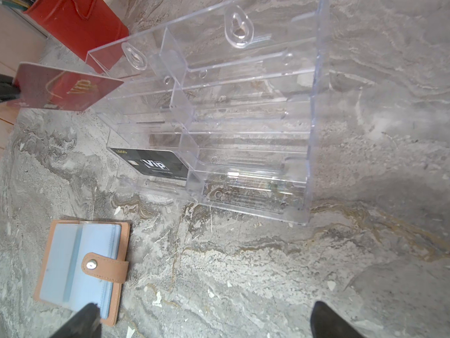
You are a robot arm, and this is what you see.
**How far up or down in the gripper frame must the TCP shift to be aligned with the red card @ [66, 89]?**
up: 80 mm

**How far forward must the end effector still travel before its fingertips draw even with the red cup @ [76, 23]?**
317 mm

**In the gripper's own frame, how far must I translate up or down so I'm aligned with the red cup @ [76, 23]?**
up: 150 mm

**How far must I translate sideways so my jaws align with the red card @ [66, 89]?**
left: 93 mm

